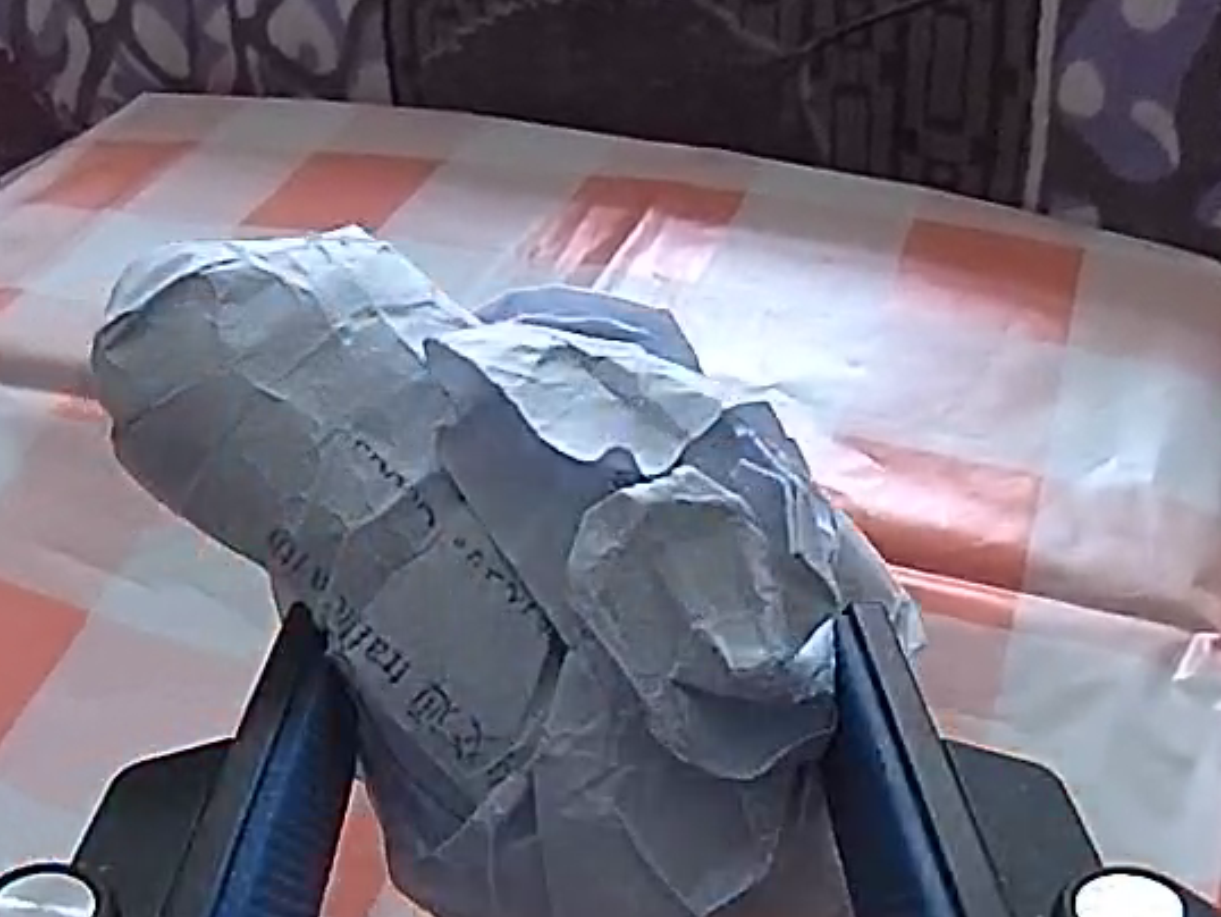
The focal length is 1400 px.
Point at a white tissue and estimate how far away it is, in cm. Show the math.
Location: (575, 566)
Endpoints: (361, 709), (786, 434)
Size in the image = sqrt((786 - 361)**2 + (709 - 434)**2) = 506 px
Actual size ~ 4.1 cm
Distance = focal length * actual size / size in the image = 1400 * 4.1 / 506 = 11.3 cm
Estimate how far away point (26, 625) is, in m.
0.343
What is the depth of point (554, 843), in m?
0.107
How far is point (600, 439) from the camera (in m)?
0.108
